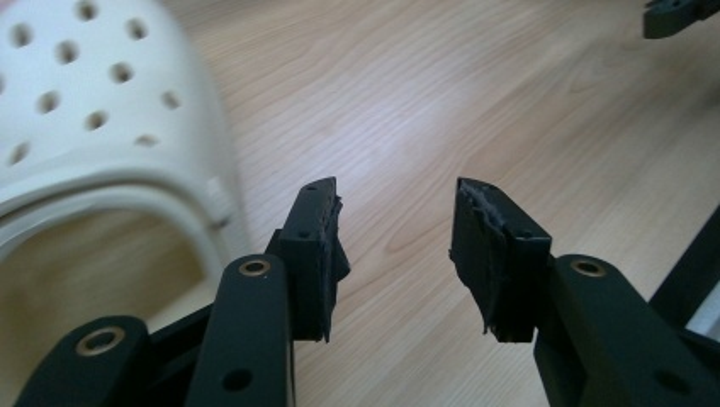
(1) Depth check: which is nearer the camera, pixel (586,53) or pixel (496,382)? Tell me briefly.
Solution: The nearer one is pixel (496,382).
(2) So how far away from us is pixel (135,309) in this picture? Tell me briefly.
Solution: Close to 17.0 centimetres.
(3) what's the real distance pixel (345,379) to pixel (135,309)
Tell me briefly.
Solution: That's roughly 10.4 centimetres.
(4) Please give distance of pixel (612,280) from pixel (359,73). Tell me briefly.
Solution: It comes to 20.0 centimetres.
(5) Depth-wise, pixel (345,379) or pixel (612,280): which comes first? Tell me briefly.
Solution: Pixel (612,280) is in front.
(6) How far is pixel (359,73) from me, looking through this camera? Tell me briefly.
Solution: Around 23.6 centimetres.
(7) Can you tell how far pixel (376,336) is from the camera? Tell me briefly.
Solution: Pixel (376,336) sits about 18.7 centimetres away.
